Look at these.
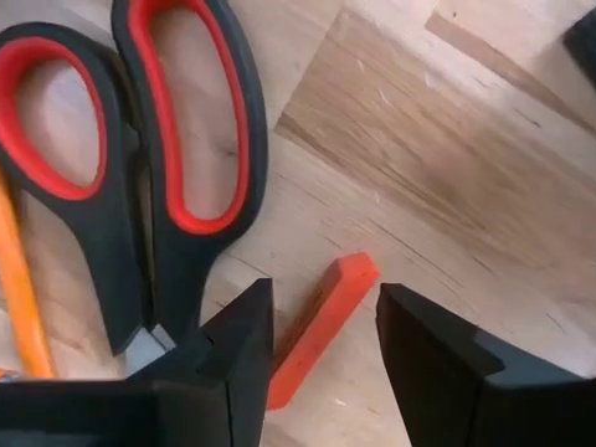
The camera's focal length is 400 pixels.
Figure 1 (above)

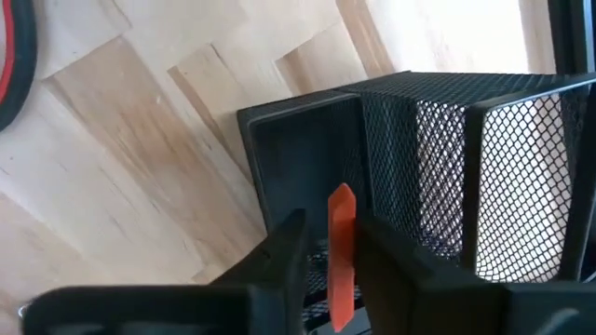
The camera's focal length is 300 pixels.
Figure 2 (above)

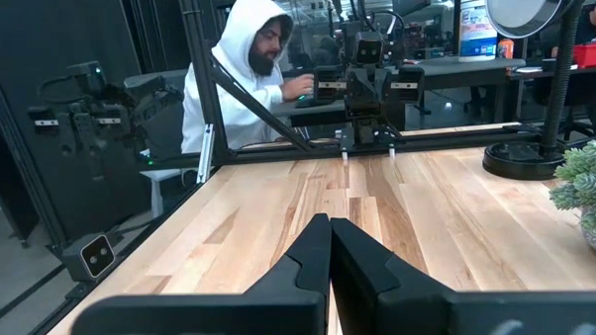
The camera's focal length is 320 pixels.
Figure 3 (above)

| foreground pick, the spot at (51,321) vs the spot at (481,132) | The spot at (51,321) |
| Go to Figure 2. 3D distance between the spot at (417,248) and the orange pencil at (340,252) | 1 inch |
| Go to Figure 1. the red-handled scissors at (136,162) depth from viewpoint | 4 inches |
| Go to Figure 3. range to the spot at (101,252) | 16 inches |
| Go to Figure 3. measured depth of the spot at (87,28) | 74 inches |
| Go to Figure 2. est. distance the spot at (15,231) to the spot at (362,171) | 7 inches |
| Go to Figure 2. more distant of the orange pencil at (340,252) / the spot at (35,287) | The spot at (35,287) |
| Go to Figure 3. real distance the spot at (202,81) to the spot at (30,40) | 62 inches |
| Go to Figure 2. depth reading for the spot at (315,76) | 6 inches |
